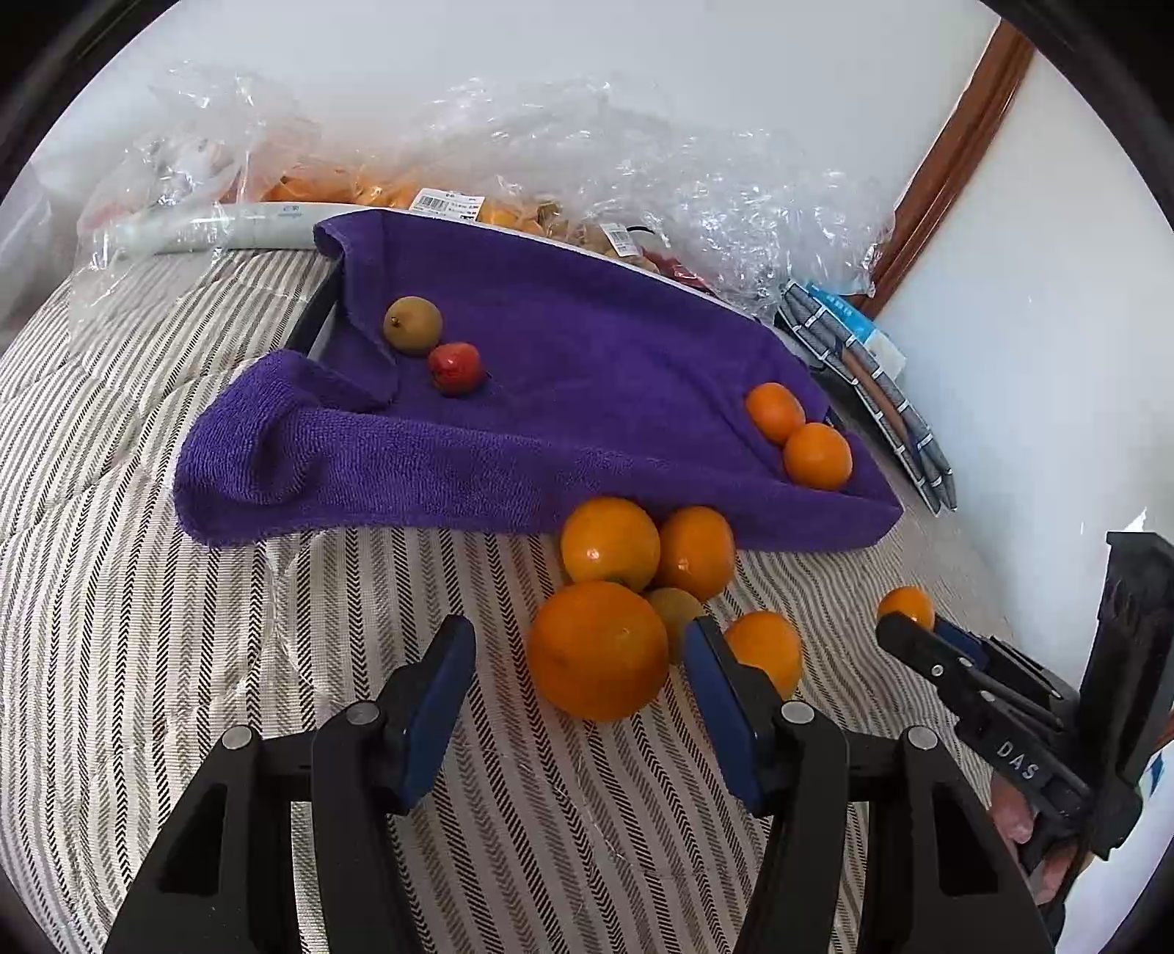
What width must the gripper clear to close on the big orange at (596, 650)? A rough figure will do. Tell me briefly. The big orange at (596, 650) measures 4 centimeters across.
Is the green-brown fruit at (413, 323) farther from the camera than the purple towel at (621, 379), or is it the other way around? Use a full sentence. Of the green-brown fruit at (413, 323) and the purple towel at (621, 379), the one with the larger depth is the purple towel.
